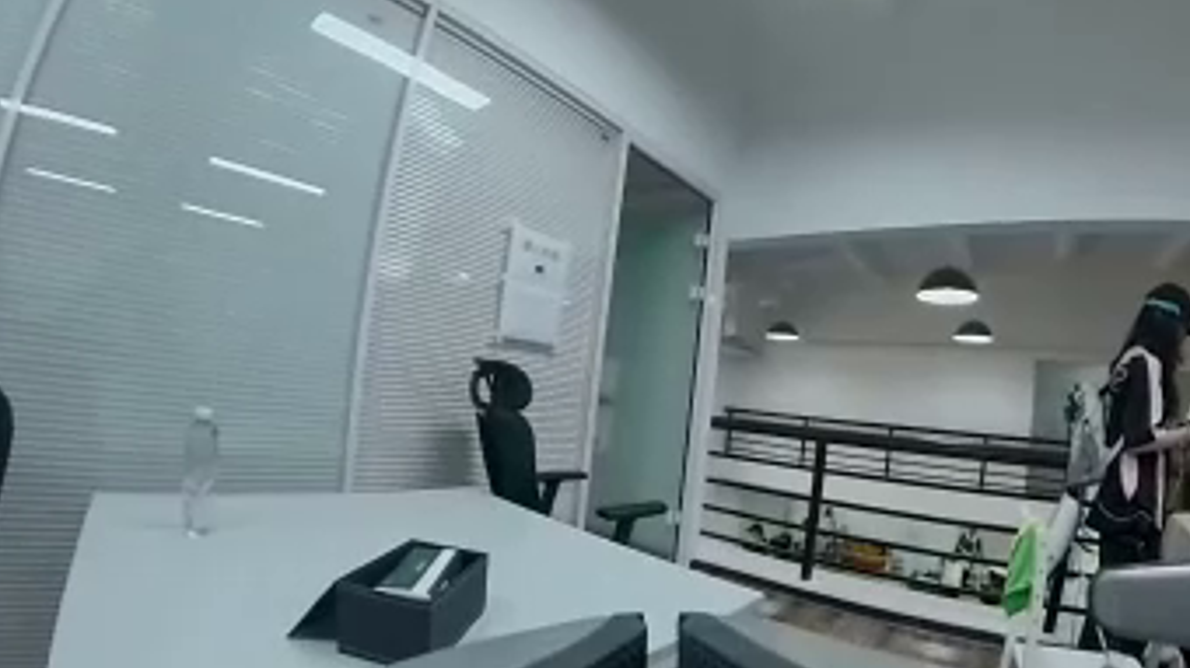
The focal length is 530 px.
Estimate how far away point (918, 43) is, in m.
2.593
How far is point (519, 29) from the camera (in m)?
1.932
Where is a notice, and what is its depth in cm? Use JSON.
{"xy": [533, 292], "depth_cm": 206.7}
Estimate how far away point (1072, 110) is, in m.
2.062
